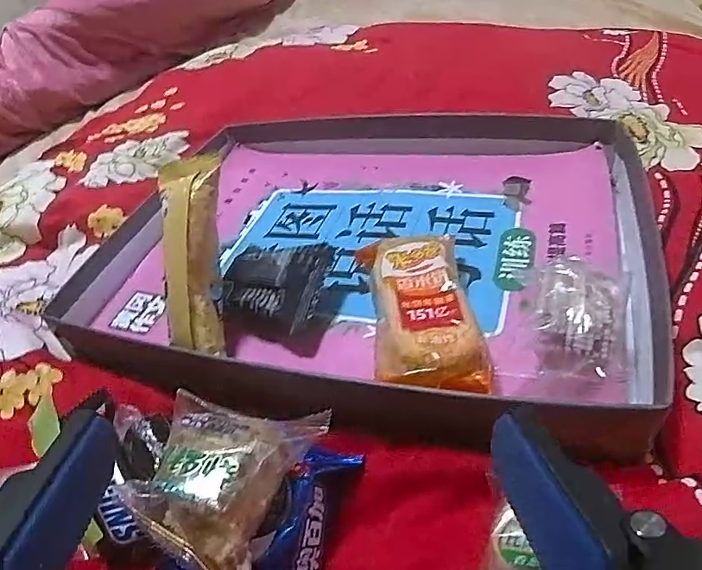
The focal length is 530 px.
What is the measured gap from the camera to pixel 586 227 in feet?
0.89

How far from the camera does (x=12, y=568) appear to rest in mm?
59

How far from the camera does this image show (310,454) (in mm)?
197

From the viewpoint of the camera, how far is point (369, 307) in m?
0.26

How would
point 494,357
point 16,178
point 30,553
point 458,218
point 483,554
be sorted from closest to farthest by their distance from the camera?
point 30,553
point 483,554
point 494,357
point 458,218
point 16,178

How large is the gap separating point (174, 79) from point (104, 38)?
215 millimetres

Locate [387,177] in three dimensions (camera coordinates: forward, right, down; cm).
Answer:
(35.3, 2.5, -7.2)

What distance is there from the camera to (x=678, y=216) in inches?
10.36

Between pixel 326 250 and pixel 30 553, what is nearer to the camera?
pixel 30 553

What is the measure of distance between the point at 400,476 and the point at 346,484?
2.1cm

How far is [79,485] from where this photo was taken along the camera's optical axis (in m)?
0.09

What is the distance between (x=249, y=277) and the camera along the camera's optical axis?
0.834ft

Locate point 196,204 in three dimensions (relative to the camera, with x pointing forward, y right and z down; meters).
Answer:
(0.242, -0.073, -0.038)

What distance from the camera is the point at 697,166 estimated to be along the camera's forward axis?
0.30 meters

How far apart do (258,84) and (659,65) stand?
0.45m

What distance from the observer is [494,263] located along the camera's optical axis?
268mm

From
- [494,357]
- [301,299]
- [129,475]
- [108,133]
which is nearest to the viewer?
[129,475]

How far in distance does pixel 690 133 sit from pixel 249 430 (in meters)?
0.37

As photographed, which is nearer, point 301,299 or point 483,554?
point 483,554

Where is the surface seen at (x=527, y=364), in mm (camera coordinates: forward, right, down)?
(217, 76, 34)

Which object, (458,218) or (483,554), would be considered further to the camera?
(458,218)

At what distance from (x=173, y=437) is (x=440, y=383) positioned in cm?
10.0

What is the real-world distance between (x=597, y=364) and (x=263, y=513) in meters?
0.13
